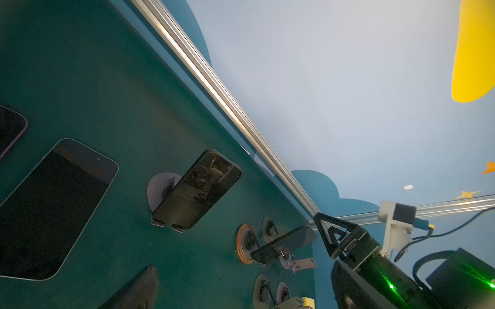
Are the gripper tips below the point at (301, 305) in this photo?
no

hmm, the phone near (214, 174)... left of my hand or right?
left

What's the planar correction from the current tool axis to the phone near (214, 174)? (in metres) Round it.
0.04 to the left; 0.03 down

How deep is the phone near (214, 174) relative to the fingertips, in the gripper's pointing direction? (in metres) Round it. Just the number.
0.16

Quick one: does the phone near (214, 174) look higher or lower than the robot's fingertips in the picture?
higher

